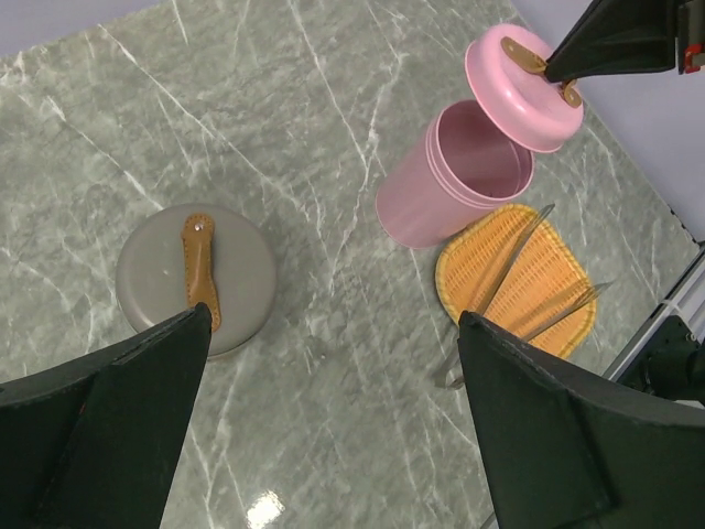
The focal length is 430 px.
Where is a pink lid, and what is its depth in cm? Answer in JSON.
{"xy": [524, 105], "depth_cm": 30.7}
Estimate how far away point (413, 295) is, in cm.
51.3
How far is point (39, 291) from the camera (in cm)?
39.9
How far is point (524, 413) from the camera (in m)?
0.09
